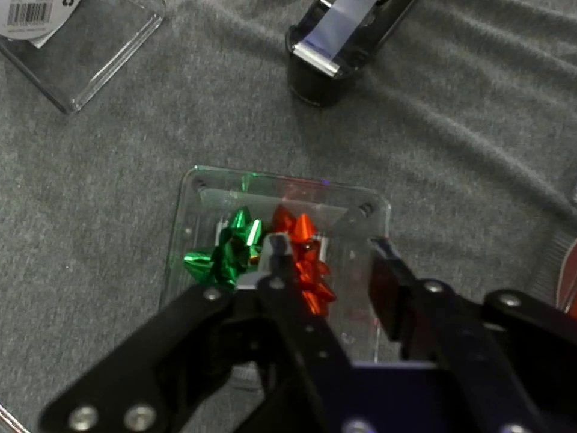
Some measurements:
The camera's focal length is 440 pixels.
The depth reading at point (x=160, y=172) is 11 inches.
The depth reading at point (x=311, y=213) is 10 inches.
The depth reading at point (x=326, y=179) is 12 inches.
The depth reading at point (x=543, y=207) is 12 inches.
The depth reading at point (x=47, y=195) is 11 inches.
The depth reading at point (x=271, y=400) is 3 inches.
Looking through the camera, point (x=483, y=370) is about 4 inches away.
